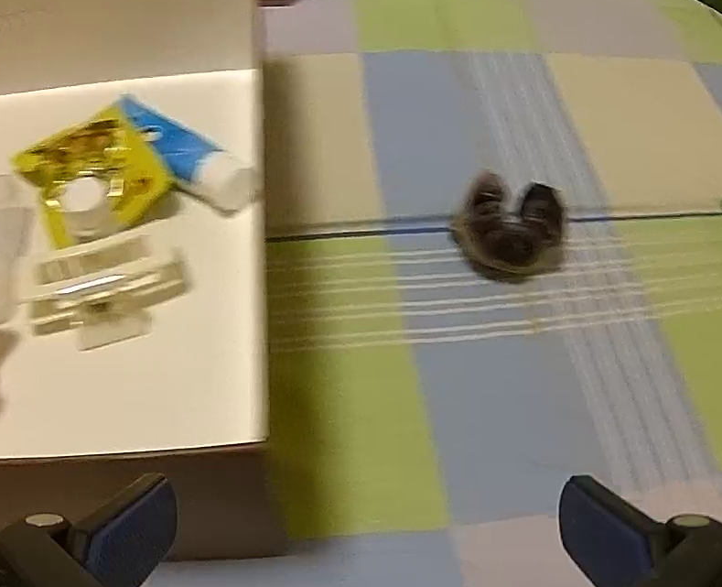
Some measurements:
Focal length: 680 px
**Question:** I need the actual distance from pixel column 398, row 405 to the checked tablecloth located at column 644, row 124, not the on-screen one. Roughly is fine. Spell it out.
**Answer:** two hundred ninety-seven millimetres

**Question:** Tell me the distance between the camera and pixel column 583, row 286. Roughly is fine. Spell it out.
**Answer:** three hundred seventy-two millimetres

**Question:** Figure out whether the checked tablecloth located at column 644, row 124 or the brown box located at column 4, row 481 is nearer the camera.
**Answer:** the brown box

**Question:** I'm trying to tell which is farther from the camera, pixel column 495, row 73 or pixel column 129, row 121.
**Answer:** pixel column 495, row 73

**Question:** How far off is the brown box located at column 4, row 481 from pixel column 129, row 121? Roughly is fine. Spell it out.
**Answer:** two hundred seventy millimetres

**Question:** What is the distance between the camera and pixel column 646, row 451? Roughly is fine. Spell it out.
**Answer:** three hundred eleven millimetres

